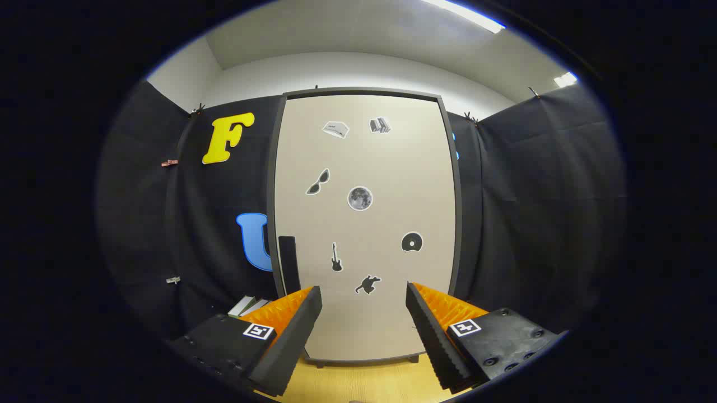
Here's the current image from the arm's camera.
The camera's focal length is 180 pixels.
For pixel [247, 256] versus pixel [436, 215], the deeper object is pixel [247, 256].
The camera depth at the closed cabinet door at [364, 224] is 31 centimeters.
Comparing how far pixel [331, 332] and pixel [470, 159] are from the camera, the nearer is pixel [331, 332].
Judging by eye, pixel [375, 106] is 32 centimeters from the camera.
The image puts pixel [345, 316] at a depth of 31 centimeters.
